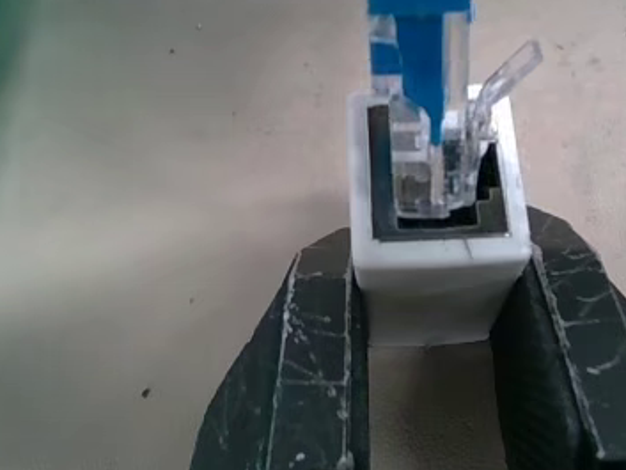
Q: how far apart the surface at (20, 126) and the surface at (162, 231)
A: I'd say 3.7 cm.
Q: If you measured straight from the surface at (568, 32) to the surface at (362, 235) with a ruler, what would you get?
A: I get 6.2 cm.
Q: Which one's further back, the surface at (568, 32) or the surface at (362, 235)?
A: The surface at (568, 32), by depth.
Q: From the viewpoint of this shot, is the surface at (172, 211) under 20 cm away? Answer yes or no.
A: yes
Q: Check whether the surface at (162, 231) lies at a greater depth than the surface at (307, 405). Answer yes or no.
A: yes
